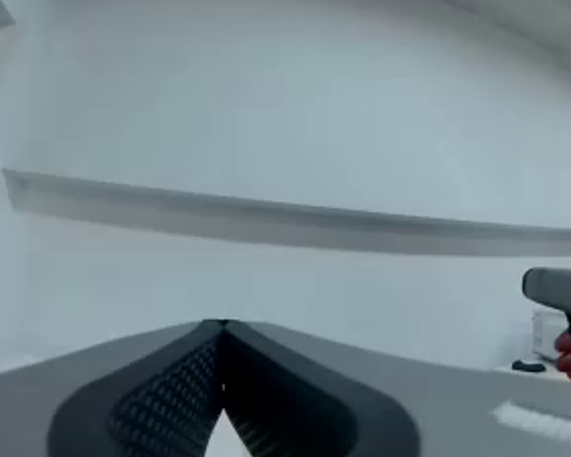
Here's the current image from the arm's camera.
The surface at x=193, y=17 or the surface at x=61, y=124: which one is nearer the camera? The surface at x=61, y=124 is closer to the camera.
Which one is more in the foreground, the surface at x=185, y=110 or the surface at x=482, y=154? The surface at x=185, y=110 is the nearer one.
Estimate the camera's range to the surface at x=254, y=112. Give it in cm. 115.1 cm.
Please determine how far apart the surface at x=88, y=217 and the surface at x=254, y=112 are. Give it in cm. I'd say 80.4 cm.
